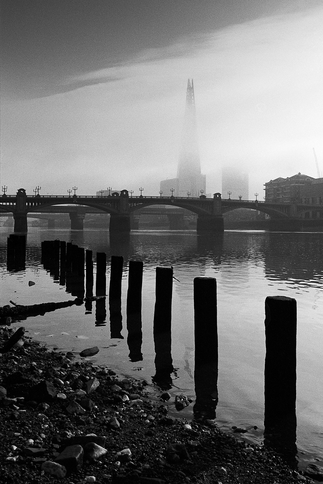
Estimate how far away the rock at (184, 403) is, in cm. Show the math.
Opposite edges: (174, 401), (192, 401)
True size: about 29.0 cm
Size in pixels = 192 - 174 = 18 px
Focal length: about 410 px
Distance = focal length * true size / size in pixels = 410 * 29.0 / 18 = 660.6 cm
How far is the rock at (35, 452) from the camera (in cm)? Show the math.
Opposite edges: (22, 450), (46, 450)
True size: about 26.8 cm
Size in pixels = 46 - 22 = 24 px
Distance = focal length * true size / size in pixels = 410 * 26.8 / 24 = 457.8 cm
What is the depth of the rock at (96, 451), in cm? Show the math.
Opposite edges: (83, 451), (107, 451)
True size: about 27.0 cm
Size in pixels = 107 - 83 = 24 px
Distance = focal length * true size / size in pixels = 410 * 27.0 / 24 = 461.2 cm
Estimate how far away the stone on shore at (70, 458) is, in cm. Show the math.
Opposite edges: (54, 460), (83, 460)
True size: about 31.3 cm
Size in pixels = 83 - 54 = 29 px
Distance = focal length * true size / size in pixels = 410 * 31.3 / 29 = 442.5 cm
